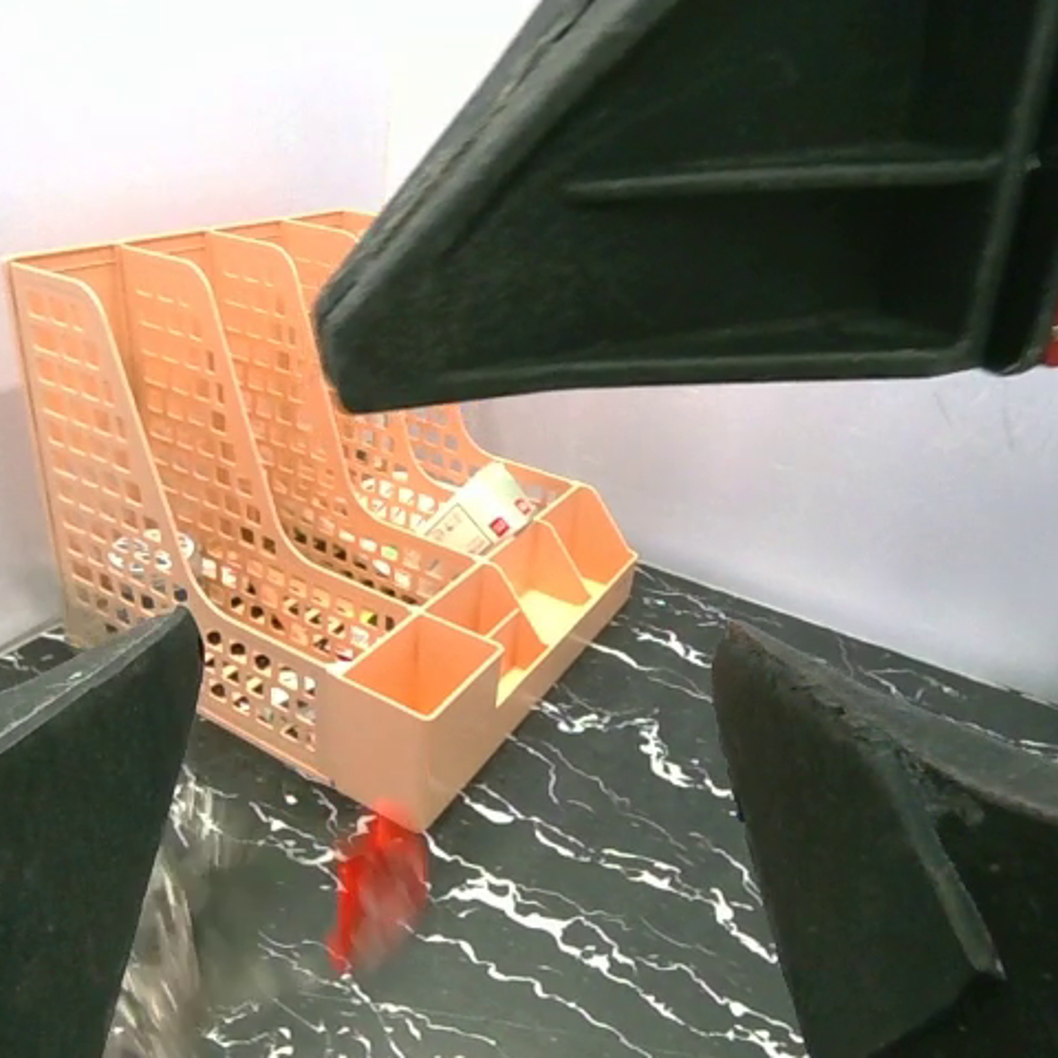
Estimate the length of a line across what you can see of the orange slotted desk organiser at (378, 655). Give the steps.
True size ~ 41.7 cm
Opposite edges: (70, 249), (490, 754)
Size in the image = sqrt((490 - 70)**2 + (754 - 249)**2) = 657 px
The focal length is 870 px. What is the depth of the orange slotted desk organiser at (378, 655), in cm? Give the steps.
Distance = focal length * true size / size in the image = 870 * 41.7 / 657 = 55.2 cm
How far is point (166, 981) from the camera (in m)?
0.41
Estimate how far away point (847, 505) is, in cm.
73.3
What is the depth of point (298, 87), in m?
0.73
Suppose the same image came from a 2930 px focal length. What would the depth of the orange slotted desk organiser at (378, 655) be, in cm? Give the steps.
Distance = focal length * true size / size in the image = 2930 * 41.7 / 657 = 186.0 cm
